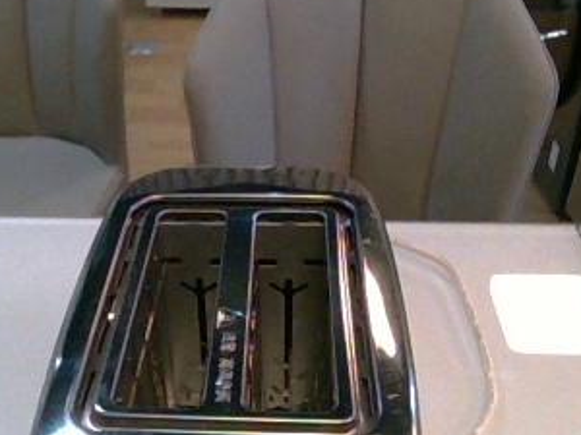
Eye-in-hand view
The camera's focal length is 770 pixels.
1. At what distance from the camera does point 299,387 appear? (in cm) A rough figure will do. Leave out the unit.
47
2. Quick one: depth of point 57,358? (in cm) A rough figure will do. Leave out the unit.
33
3. How far into the scene is point 399,60, counting from the camera? (in cm) A rough figure will do. Leave out the unit.
112
4. distance camera point 299,126
(in cm) A rough figure will do. Leave out the unit.
114
5. please estimate depth for point 78,37
(in cm) A rough figure will do. Leave out the unit.
138
